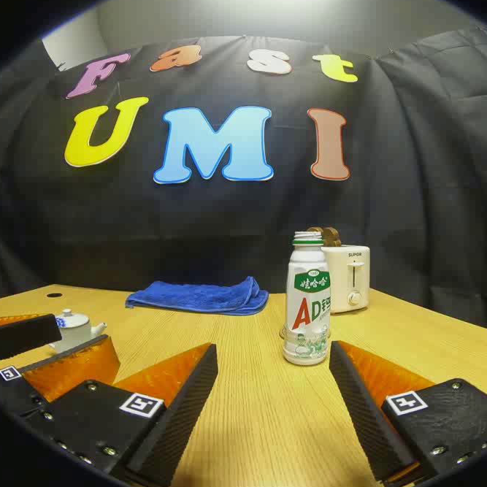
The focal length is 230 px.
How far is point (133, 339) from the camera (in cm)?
32.5
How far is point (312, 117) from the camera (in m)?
0.692
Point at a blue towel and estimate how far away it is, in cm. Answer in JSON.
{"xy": [239, 300], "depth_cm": 52.5}
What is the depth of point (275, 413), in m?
0.179
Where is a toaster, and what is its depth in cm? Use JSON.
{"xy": [350, 256], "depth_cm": 47.2}
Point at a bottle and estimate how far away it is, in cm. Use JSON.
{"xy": [304, 331], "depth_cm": 27.1}
